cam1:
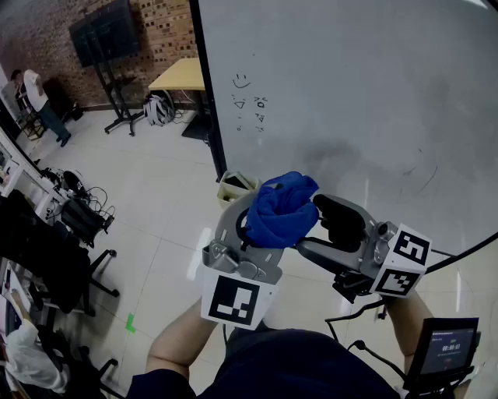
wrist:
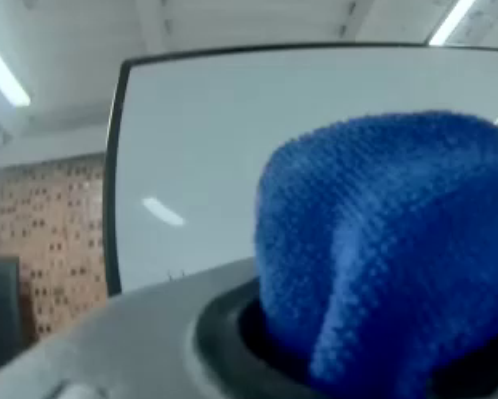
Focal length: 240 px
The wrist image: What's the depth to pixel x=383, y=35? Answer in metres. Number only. 1.57
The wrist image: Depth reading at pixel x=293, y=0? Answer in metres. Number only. 1.29
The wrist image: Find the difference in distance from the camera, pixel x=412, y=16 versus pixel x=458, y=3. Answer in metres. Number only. 0.47
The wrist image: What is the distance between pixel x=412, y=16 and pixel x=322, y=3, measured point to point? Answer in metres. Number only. 0.91
